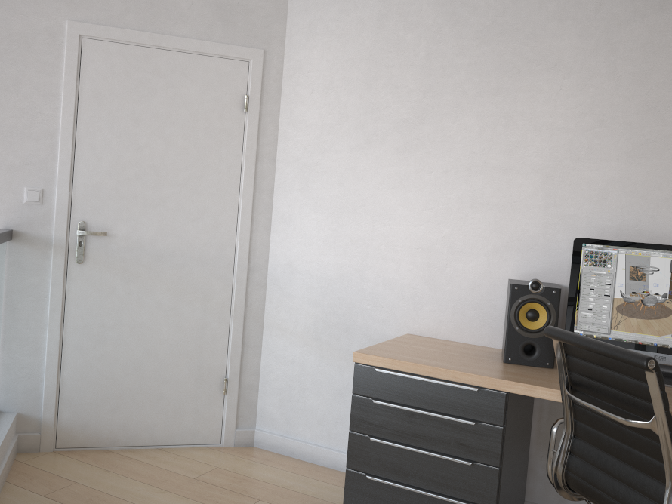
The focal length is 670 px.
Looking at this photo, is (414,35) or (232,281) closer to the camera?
(414,35)

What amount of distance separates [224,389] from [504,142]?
192 cm

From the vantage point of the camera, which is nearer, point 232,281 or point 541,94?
point 541,94

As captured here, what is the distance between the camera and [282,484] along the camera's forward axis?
3.19 metres

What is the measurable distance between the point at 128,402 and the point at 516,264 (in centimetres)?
206

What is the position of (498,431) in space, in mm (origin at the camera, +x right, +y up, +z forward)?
(593, -654, 2459)

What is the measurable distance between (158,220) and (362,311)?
114cm

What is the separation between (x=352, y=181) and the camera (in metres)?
3.38

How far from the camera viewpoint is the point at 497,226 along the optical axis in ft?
9.98

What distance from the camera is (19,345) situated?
10.8ft

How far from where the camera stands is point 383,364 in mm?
2665

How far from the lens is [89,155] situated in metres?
3.30

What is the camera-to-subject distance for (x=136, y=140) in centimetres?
336

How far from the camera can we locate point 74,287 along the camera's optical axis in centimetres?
333

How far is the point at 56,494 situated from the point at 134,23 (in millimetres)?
2234

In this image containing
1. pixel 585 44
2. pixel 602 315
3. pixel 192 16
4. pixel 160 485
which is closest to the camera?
pixel 602 315

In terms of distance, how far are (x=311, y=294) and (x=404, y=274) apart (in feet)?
1.75

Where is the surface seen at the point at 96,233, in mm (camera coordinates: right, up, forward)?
(-1187, 92, 3308)

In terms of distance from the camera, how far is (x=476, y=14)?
307 centimetres

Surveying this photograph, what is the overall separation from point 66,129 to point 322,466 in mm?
2119

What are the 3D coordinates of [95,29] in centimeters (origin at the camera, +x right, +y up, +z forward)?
(-118, 109, 326)

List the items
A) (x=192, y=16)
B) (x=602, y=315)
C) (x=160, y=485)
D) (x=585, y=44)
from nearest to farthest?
(x=602, y=315) → (x=585, y=44) → (x=160, y=485) → (x=192, y=16)

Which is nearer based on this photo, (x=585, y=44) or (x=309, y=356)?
(x=585, y=44)
